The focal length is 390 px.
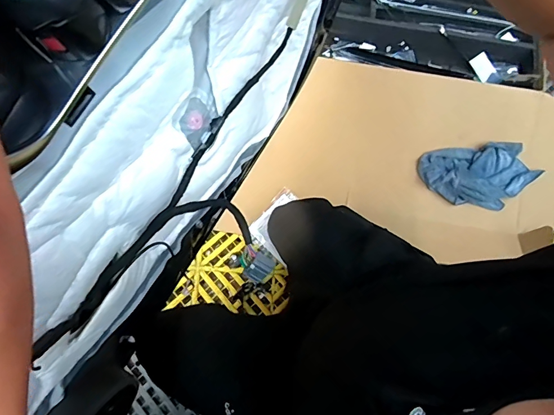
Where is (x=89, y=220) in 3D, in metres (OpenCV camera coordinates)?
(-0.151, 0.010, 0.318)

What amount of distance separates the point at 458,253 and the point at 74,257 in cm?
101.0

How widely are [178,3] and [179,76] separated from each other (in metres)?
0.065

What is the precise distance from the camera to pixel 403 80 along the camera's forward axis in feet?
3.506

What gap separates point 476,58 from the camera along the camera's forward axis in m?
1.139

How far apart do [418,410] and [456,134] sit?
1044 mm

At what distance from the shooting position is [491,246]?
1059 mm

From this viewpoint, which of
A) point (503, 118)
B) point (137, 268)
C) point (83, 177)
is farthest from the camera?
point (503, 118)

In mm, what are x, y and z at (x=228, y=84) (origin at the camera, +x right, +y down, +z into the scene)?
(-55, -141, 445)

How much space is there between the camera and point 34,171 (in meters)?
0.245

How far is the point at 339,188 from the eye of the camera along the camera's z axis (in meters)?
1.110

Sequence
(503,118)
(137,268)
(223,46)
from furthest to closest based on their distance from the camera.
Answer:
(503,118), (137,268), (223,46)

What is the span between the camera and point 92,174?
0.938 ft

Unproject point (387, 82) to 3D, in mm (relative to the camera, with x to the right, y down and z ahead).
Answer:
(308, -350, 1077)

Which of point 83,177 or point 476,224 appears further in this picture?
point 476,224

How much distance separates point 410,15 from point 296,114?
0.491m

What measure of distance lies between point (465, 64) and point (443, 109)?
0.686 ft

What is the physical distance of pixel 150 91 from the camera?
29.9cm

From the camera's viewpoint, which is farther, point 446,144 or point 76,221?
point 446,144

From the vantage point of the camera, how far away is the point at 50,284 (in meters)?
0.303

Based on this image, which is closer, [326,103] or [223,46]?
[223,46]

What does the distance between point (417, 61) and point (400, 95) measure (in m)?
0.198

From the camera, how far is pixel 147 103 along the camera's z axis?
0.993 ft
